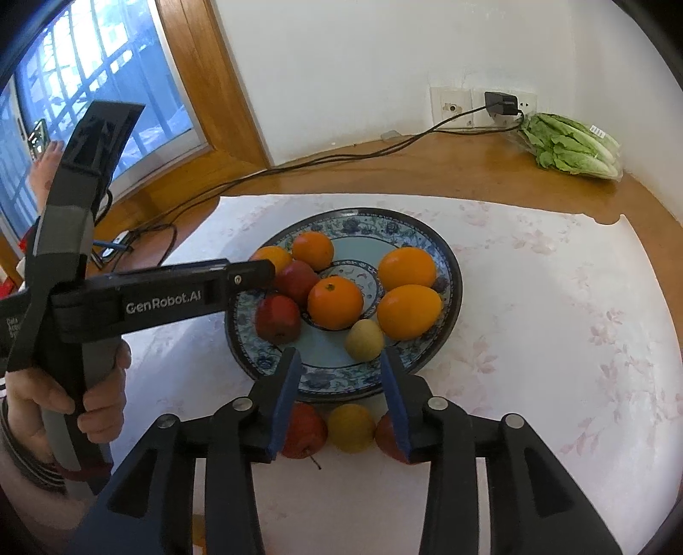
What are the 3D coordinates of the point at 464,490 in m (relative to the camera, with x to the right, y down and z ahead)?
(0.029, 0.048, 0.043)

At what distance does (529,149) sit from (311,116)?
0.388 metres

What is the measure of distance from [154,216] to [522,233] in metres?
0.669

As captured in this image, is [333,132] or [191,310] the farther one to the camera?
[333,132]

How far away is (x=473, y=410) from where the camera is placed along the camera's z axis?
125mm

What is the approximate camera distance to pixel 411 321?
0.142 meters

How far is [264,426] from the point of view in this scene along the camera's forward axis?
7.1 cm

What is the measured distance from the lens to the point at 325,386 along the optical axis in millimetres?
145

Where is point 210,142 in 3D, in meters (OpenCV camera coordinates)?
(-0.251, -0.277, 0.404)

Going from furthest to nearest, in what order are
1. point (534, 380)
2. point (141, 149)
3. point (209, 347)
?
point (141, 149), point (209, 347), point (534, 380)

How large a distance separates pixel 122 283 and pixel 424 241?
199 mm

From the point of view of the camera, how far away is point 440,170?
0.322 m

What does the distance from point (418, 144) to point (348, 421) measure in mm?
444

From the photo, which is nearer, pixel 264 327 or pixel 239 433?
pixel 239 433

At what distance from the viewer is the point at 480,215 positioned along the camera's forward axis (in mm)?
233

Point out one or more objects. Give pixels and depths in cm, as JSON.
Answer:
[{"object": "small yellow-brown fruit", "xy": [363, 340], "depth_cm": 14.6}, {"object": "yellow fruit", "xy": [351, 427], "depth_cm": 11.7}, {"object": "red apple", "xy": [304, 431], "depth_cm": 11.6}, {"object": "pale flowered cloth", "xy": [555, 341], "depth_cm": 13.2}, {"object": "wooden table", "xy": [469, 170], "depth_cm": 31.0}]

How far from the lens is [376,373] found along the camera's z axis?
0.145m

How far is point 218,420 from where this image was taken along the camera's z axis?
0.067 metres
